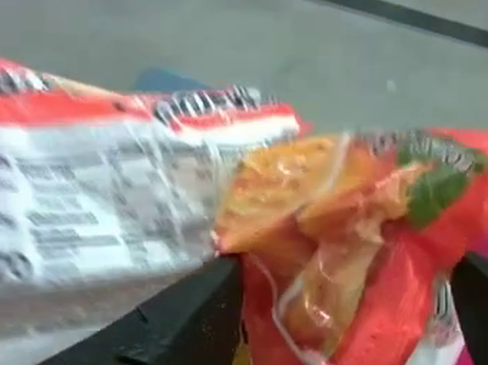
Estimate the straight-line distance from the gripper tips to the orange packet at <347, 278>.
11 mm.
